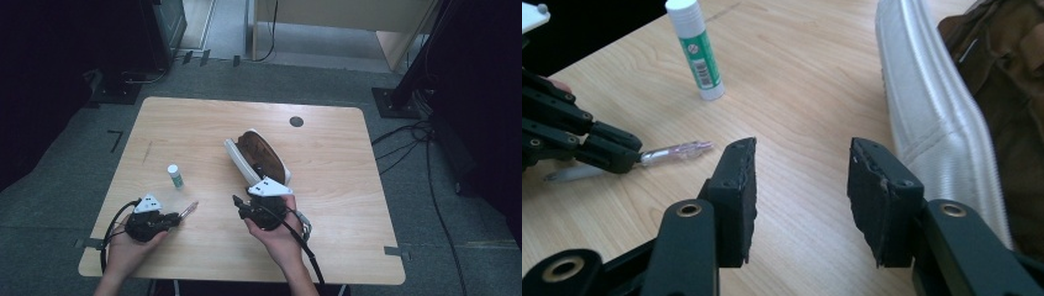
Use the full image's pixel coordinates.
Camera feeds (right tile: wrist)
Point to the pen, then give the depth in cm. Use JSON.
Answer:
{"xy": [677, 149], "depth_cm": 25.0}

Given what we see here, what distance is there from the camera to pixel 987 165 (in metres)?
0.099

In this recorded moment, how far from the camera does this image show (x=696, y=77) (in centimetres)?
27.6

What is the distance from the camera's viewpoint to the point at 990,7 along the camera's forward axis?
0.714ft

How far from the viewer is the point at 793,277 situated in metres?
0.185

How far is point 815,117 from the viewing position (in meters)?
0.268

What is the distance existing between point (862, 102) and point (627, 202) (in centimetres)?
22.0

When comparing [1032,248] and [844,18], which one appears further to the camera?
[844,18]

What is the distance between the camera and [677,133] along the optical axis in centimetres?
27.1

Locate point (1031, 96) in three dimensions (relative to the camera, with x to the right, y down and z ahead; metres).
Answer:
(0.148, -0.031, 0.175)

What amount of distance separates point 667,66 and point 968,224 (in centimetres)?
34.7

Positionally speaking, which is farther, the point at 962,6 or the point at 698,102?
the point at 962,6

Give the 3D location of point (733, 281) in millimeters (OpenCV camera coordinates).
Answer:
(-32, 85, 187)

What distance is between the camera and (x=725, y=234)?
7.4cm

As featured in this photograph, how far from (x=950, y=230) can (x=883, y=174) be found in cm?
2.1

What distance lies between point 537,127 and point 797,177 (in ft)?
0.620

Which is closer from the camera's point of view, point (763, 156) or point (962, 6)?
point (763, 156)

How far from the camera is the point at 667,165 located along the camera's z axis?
0.249 metres
